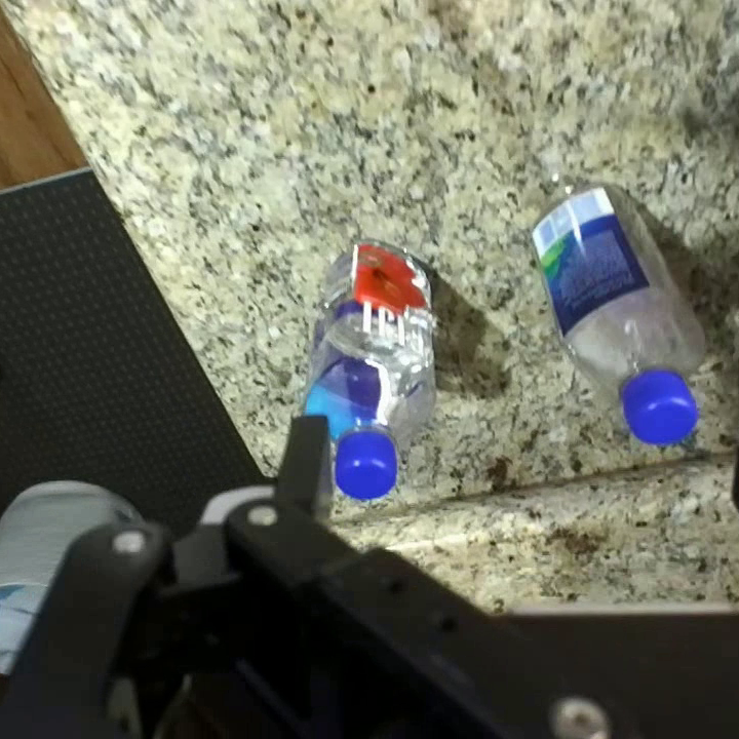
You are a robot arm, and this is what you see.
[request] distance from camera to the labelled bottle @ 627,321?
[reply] 35.3 cm
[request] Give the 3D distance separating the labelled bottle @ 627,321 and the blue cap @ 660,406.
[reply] 4.6 cm
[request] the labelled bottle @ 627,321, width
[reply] 5.9 cm
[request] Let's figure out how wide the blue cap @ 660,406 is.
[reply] 3.0 cm
